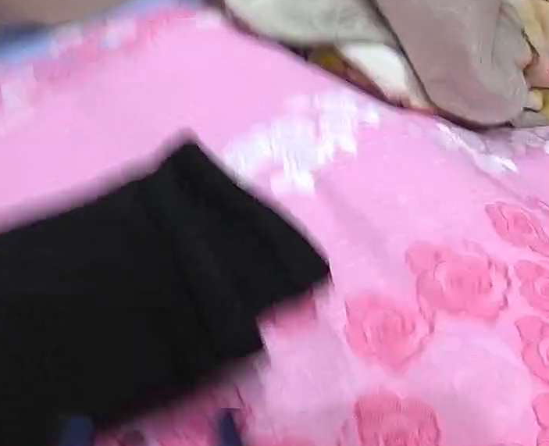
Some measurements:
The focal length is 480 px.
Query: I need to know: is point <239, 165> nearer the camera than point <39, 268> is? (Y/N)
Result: N
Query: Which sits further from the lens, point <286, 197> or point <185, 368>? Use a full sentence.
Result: When point <185, 368> and point <286, 197> are compared by camera distance, the farther is point <286, 197>.
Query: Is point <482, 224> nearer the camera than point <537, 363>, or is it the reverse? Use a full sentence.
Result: When point <482, 224> and point <537, 363> are compared by distance to the camera, the closer is point <537, 363>.
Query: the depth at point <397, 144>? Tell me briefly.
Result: The distance between the lens and point <397, 144> is 0.235 m.
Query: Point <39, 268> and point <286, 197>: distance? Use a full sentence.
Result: The segment joining point <39, 268> and point <286, 197> has a length of 0.113 m.
